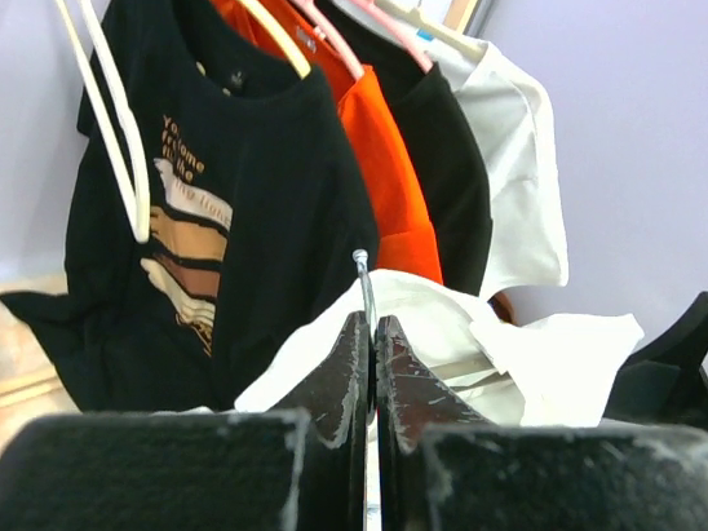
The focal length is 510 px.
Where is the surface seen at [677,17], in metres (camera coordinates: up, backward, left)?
(0.311, -0.608, -0.406)

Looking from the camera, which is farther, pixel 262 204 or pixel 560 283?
pixel 560 283

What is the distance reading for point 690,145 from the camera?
623mm

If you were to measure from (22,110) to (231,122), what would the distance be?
35.2cm

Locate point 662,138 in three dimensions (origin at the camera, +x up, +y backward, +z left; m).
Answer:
(0.169, -0.651, -0.411)

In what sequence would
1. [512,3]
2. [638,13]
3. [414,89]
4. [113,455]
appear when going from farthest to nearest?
[512,3] > [638,13] > [414,89] > [113,455]

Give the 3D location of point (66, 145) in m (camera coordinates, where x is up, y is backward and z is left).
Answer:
(0.163, -0.692, 0.389)

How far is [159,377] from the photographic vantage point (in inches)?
26.41

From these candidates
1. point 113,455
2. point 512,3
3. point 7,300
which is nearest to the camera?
point 113,455

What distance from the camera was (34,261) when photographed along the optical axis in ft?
2.578

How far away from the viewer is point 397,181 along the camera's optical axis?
43.3 centimetres

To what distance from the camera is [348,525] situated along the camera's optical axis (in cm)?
6.1

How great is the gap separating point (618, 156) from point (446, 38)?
0.367 metres

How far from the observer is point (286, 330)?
1.654 feet

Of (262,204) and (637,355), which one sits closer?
(637,355)

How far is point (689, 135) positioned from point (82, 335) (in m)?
0.840

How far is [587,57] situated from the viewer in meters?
0.715

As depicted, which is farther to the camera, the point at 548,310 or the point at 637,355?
the point at 548,310

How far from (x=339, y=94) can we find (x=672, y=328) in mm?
315

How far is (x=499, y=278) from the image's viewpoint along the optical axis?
1.912ft

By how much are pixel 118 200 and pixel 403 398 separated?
24.92 inches

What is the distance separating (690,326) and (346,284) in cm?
24.8

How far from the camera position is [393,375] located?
0.099 m
